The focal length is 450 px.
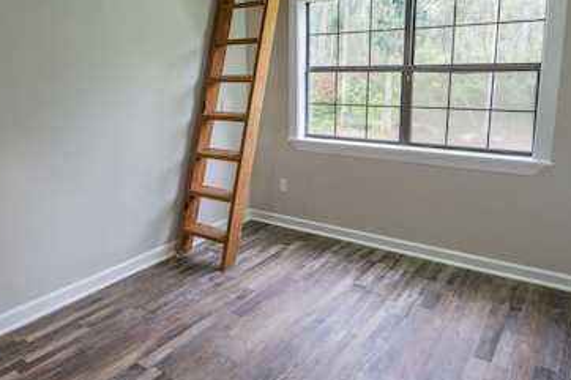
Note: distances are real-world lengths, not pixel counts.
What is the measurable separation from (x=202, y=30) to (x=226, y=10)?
26 centimetres

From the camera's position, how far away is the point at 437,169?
3.27 m

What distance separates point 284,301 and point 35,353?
4.50 feet

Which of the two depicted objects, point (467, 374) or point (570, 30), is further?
point (570, 30)

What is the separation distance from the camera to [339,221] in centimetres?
380

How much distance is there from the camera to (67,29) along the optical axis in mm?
2383

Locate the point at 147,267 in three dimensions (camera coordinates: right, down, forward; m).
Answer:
(-0.99, 0.54, 3.20)

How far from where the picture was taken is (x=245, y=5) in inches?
129

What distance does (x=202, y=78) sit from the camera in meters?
3.41

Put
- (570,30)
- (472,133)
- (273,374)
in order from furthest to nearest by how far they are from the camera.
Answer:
(472,133) > (570,30) > (273,374)

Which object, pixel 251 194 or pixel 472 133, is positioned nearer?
pixel 472 133

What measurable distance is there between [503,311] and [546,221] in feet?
2.18

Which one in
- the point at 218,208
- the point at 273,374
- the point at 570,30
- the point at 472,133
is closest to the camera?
the point at 273,374

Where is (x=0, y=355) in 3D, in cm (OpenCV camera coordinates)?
(-142, 82, 223)

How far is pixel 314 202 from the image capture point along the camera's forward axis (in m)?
3.89

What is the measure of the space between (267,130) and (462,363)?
2379 millimetres

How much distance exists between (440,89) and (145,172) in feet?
7.07

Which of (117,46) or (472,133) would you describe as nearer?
(117,46)

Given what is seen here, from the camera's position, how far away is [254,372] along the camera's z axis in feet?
7.15

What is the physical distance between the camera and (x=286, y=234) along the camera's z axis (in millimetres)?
3914

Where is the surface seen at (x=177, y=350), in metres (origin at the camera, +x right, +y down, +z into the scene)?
(-0.55, 0.80, 2.32)

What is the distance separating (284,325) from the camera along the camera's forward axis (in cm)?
257

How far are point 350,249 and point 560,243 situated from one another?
1360mm
